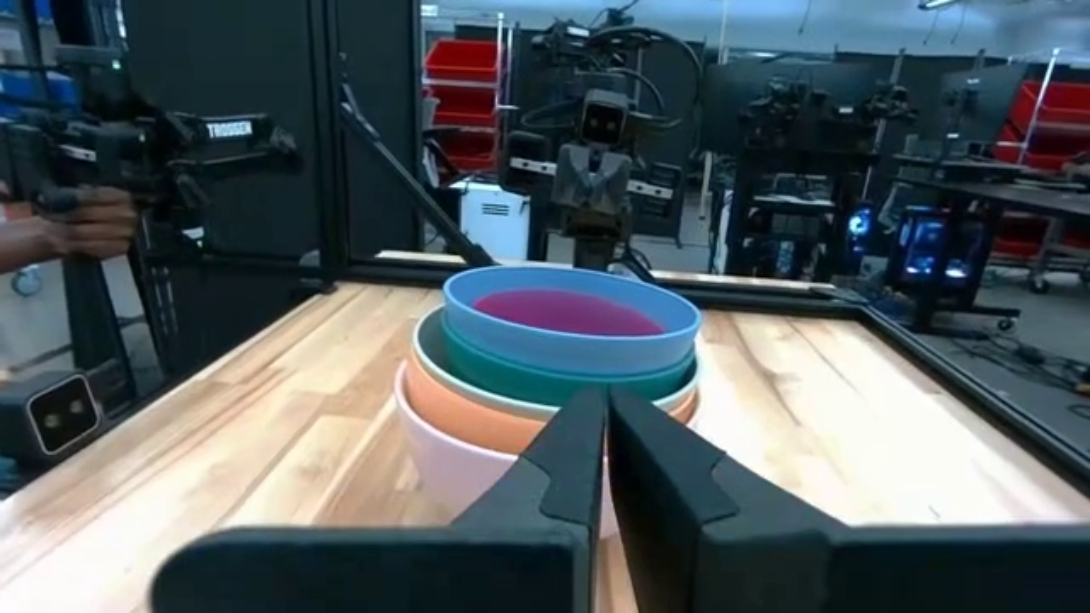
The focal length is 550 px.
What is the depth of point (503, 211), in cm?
215.8
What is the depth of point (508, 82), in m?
3.78
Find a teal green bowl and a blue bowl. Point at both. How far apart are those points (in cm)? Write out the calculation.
Teal green bowl: at (528, 383), depth ≈ 26.5 cm
Blue bowl: at (562, 351), depth ≈ 26.1 cm
Gap across the image ≈ 2.3 cm
Depth gap = 26.5 - 26.1 = 0.4 cm
Total distance = √(gap across the image² + depth gap²) = √(2.3² + 0.4²) = 2.3 cm
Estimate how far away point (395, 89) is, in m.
1.64
